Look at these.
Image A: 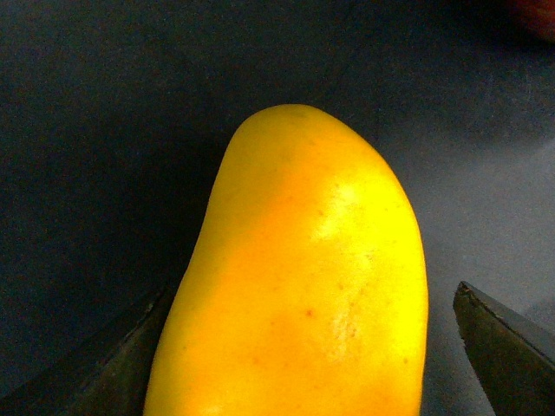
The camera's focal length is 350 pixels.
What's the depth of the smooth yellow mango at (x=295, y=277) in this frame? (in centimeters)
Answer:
7
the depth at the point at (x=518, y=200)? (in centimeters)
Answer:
12
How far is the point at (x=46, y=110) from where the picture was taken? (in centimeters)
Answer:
13
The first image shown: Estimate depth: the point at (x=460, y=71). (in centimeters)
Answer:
13
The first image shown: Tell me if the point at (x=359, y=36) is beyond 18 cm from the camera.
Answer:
Nope.
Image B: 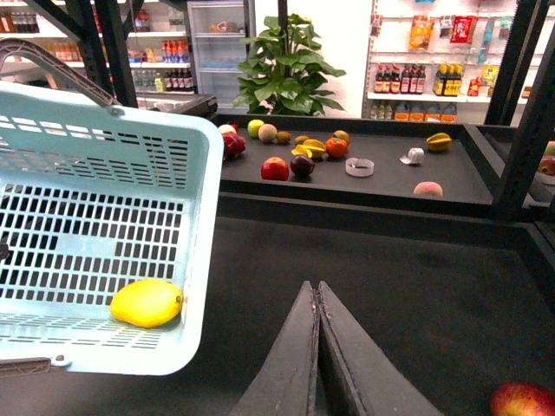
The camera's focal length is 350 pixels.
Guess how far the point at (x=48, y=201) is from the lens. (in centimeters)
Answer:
54
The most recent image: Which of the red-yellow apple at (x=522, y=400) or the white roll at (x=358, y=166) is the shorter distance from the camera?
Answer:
red-yellow apple
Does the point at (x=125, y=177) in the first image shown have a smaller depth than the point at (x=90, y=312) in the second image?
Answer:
Yep.
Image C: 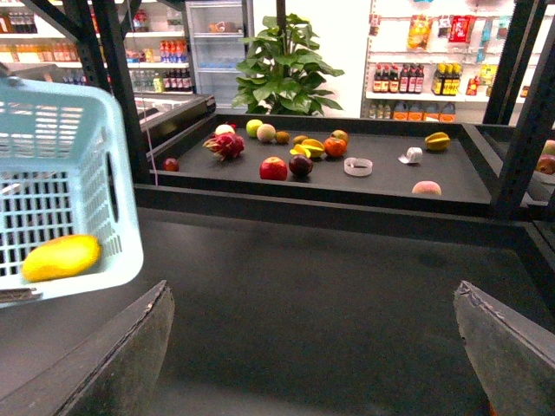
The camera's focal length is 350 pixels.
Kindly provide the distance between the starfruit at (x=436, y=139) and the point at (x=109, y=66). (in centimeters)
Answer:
118
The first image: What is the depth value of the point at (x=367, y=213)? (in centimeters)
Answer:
7
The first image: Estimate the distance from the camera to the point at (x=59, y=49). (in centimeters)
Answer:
14
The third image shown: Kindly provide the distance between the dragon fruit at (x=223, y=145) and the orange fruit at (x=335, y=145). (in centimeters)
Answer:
43
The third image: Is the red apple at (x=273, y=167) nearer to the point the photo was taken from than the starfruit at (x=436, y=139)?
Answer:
Yep.
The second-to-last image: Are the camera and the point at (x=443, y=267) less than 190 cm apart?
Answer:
Yep.
